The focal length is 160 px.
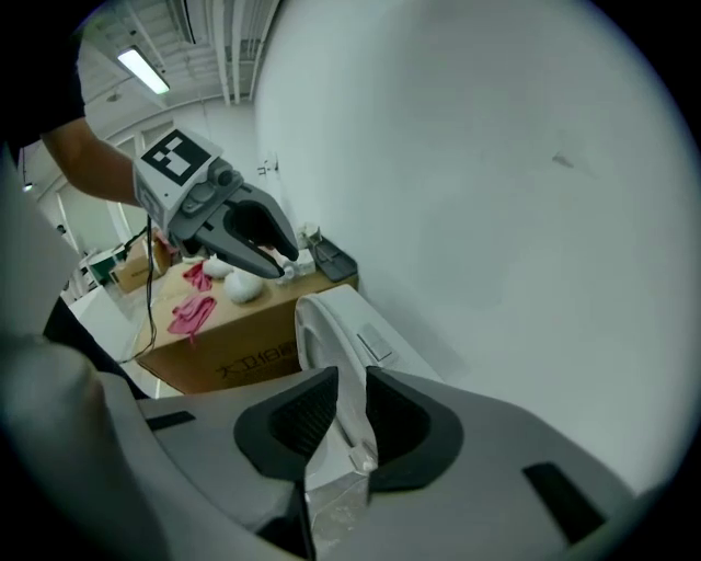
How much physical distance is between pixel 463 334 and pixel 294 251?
0.347 metres

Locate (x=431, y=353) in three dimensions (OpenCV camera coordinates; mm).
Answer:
(207, 186, 379)

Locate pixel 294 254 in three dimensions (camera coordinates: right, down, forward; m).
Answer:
(-0.067, -0.031, 0.193)

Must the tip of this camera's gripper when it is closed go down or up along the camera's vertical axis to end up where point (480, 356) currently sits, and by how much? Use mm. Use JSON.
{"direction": "down", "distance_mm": 99}

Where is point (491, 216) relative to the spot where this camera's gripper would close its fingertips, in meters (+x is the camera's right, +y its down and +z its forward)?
(0.215, -0.148, 0.085)

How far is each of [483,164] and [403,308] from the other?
0.358 metres

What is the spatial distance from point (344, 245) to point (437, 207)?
38.4 centimetres

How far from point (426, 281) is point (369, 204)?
0.249 meters

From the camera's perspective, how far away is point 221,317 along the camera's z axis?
1.323ft

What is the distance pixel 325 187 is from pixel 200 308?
24.34 inches

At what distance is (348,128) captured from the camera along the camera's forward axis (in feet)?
1.227

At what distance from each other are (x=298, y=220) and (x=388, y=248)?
820mm

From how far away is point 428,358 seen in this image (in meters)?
0.387

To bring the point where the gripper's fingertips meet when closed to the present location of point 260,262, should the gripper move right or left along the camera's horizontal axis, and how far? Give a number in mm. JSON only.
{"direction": "left", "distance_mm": 91}

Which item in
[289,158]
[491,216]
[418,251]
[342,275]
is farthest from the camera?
[289,158]

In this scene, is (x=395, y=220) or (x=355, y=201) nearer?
(x=395, y=220)

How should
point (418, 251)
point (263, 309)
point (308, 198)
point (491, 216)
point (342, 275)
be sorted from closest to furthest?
point (491, 216)
point (418, 251)
point (263, 309)
point (342, 275)
point (308, 198)

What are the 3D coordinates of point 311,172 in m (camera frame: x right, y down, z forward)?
(-0.175, -0.493, 0.668)

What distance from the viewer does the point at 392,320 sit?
1.567 feet

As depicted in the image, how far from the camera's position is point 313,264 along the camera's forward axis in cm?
57.5

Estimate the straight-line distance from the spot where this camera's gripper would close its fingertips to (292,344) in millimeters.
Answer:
542

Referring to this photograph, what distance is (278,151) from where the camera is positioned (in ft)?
3.568

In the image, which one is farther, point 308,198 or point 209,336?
point 308,198

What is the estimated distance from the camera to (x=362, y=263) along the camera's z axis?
541 mm

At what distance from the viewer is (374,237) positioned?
1.475 feet

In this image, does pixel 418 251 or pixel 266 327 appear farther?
pixel 266 327

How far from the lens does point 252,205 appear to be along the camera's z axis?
171 millimetres
